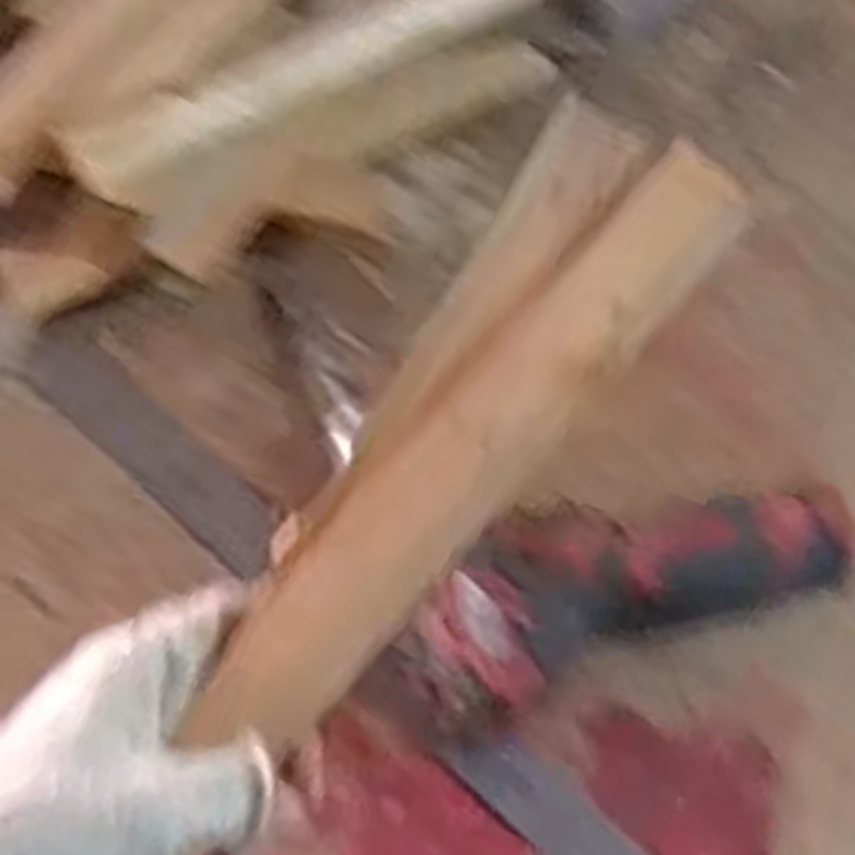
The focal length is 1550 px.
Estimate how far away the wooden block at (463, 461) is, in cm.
48.9
